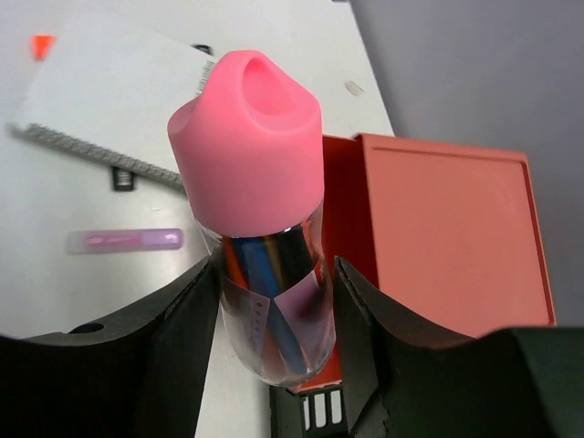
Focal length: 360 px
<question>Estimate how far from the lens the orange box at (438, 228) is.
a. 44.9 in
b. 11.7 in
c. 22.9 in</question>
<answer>b</answer>
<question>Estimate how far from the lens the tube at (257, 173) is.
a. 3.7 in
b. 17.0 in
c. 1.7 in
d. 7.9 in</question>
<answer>a</answer>
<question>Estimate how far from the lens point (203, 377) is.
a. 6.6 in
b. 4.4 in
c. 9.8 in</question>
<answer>b</answer>
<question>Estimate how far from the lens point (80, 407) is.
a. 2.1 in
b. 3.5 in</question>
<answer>a</answer>
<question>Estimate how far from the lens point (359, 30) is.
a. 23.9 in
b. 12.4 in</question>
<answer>a</answer>
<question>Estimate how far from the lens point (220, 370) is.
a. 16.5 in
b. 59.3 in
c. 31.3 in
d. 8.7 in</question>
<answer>a</answer>
